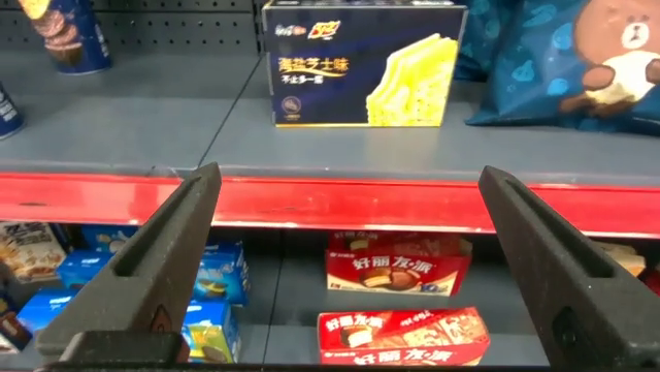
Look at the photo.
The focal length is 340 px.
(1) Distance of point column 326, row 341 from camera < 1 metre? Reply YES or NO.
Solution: YES.
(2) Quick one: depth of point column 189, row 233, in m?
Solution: ~0.097 metres.
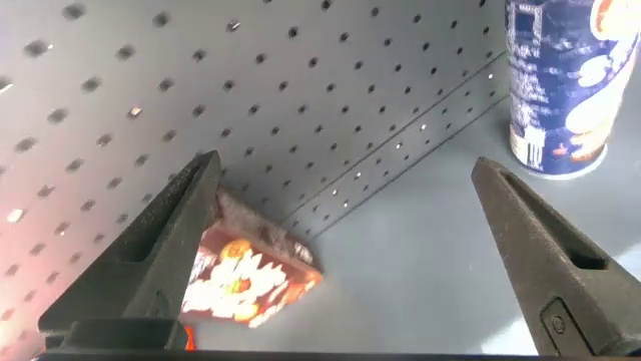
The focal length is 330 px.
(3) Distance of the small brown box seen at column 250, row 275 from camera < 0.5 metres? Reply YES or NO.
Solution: YES.
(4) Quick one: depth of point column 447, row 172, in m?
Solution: ~0.314 metres.
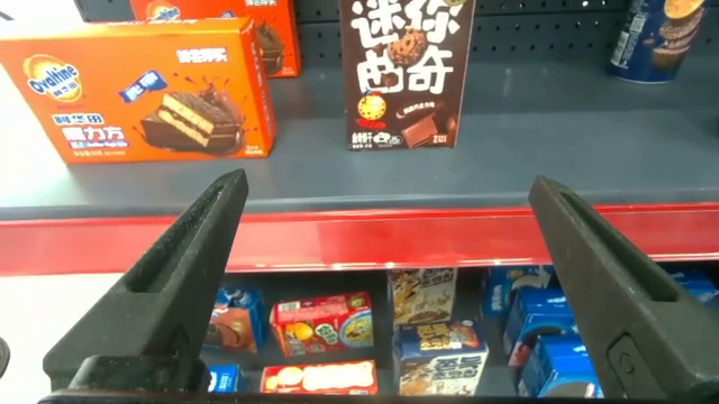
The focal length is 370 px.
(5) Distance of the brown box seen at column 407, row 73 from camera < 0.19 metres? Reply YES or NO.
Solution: NO.
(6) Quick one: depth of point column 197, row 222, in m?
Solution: ~0.097 metres.
